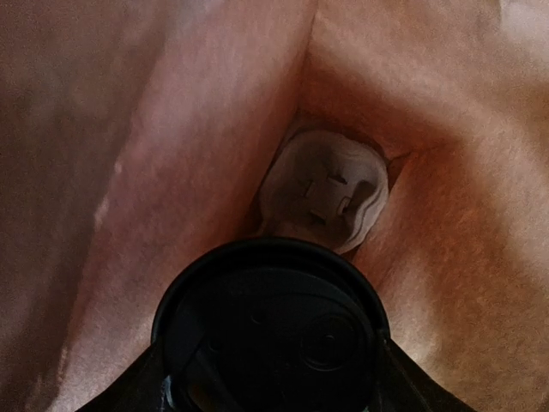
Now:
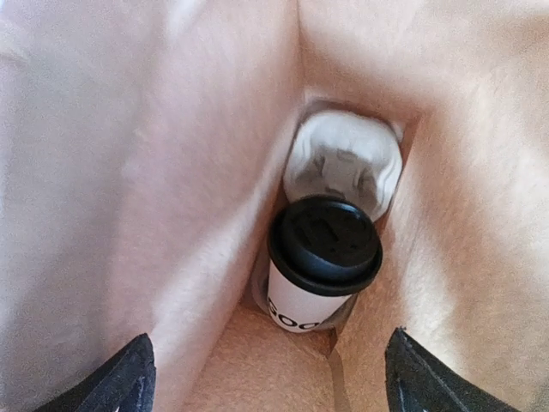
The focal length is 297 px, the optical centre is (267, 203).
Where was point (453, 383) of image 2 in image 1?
on the gripper
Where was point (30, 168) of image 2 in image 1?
moved
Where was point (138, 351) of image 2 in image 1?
on the gripper
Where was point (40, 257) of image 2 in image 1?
moved
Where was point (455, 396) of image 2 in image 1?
on the gripper
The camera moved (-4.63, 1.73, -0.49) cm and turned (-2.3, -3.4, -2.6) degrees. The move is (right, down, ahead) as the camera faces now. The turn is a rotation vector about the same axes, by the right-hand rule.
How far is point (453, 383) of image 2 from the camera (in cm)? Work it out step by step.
Match in image 1: it moves with the camera, so can't triangulate
Depth by eye ~ 5.7 cm
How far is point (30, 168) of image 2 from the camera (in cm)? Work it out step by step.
Match in image 1: it moved, so can't triangulate
Depth by eye ~ 4.8 cm
